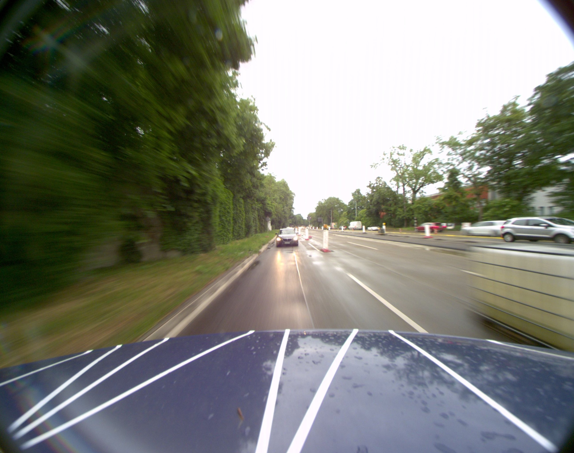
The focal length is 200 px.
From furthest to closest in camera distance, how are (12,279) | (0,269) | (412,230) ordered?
(412,230) → (12,279) → (0,269)

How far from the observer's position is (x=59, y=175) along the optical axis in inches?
119

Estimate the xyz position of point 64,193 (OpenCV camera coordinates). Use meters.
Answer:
(-2.82, -0.44, 2.55)

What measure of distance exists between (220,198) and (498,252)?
1474 cm

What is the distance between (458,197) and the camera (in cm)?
2948

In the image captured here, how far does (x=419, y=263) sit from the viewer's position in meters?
8.40

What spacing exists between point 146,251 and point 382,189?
1794 inches

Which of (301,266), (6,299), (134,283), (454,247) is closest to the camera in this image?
(6,299)

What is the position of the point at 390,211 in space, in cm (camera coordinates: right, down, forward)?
(2323, -389, 4550)

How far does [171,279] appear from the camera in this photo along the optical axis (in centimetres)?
577

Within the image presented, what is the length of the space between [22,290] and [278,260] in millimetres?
7884

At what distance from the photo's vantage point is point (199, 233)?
33.6ft

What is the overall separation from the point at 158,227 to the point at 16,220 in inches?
260

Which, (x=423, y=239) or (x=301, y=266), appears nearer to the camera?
(x=301, y=266)

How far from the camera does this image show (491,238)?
14312mm

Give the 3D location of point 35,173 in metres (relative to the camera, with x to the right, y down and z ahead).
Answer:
(-3.09, -0.67, 2.47)

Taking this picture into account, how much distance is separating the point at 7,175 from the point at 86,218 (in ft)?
8.31

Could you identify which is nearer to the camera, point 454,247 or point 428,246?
point 454,247

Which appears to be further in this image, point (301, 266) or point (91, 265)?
point (301, 266)

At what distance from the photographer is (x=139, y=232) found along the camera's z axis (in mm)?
8585

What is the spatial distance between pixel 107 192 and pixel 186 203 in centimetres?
468

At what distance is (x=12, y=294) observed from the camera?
9.84 feet

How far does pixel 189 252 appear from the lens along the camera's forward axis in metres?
9.68
